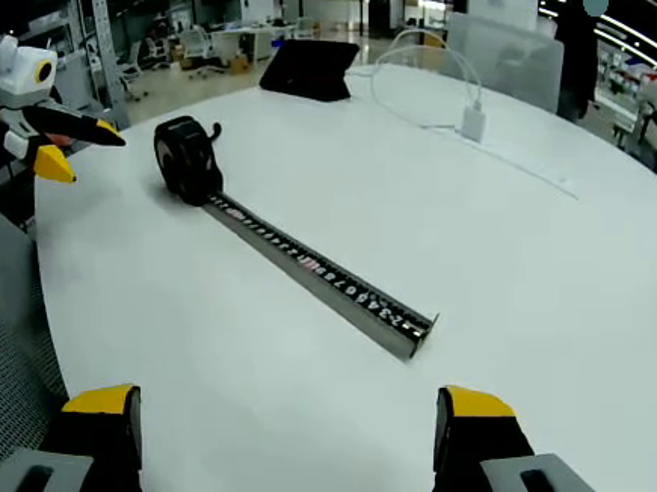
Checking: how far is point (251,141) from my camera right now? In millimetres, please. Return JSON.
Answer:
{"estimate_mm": 428}
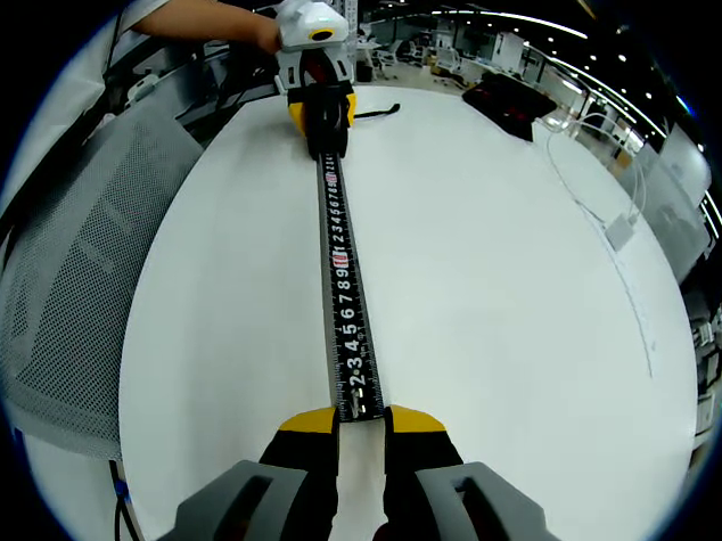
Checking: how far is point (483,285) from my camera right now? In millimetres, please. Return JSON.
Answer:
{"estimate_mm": 171}
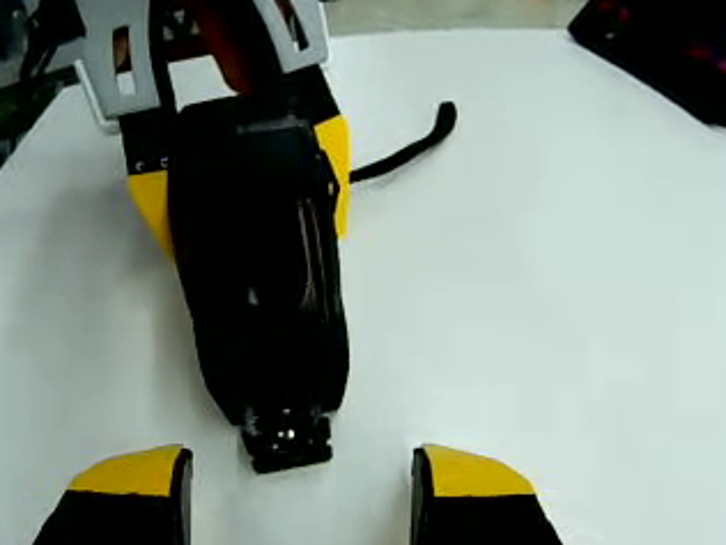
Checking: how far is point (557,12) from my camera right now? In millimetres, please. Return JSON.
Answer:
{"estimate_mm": 2833}
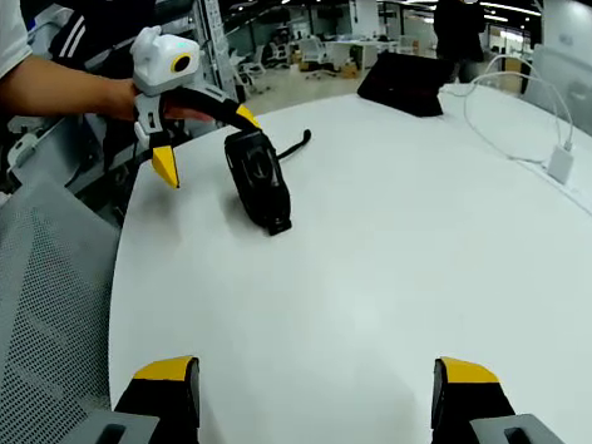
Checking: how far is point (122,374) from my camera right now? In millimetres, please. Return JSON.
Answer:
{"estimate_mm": 160}
